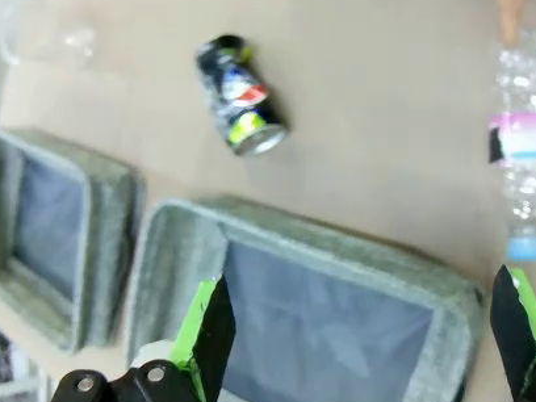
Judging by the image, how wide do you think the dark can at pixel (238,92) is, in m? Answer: It's about 0.055 meters across.
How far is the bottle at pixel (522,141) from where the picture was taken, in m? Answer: The camera is 0.313 meters from the bottle at pixel (522,141).
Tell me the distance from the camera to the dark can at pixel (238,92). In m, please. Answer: Looks like 0.419 meters.
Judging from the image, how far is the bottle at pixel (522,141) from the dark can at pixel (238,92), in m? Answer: I'd say 0.241 meters.
